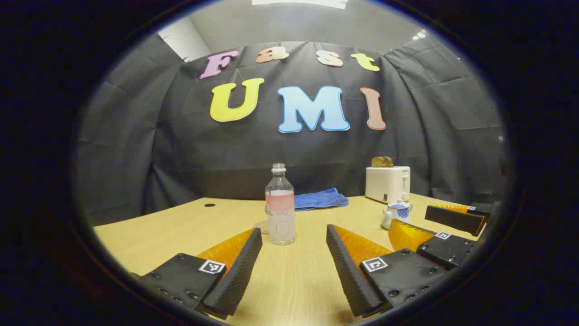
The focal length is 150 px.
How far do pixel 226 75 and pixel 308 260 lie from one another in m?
1.167

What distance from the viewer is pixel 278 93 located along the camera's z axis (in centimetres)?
73.8

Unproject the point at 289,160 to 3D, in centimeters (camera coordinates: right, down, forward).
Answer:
(-0.3, -2.9, 72.9)

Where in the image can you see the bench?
[149,235]

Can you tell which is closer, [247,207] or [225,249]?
[225,249]

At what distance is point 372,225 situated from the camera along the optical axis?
0.339 metres

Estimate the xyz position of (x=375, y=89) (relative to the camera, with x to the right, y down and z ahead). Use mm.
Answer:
(588, -599, 734)

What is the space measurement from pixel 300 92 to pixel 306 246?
823mm

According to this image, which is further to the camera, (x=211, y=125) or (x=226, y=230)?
(x=211, y=125)

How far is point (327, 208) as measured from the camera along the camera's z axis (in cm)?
57.3

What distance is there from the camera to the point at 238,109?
2.412 feet

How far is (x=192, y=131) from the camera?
2.384 ft

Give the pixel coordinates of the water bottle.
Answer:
[280, 206]

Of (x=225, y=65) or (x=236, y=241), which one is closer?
(x=236, y=241)

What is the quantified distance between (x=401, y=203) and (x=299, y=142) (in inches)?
22.11

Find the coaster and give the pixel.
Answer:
(261, 226)

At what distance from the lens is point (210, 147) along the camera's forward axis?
28.76 inches

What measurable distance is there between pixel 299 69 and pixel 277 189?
2.921ft

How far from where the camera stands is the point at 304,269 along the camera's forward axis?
0.204 meters

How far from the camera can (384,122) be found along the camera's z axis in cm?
73.0
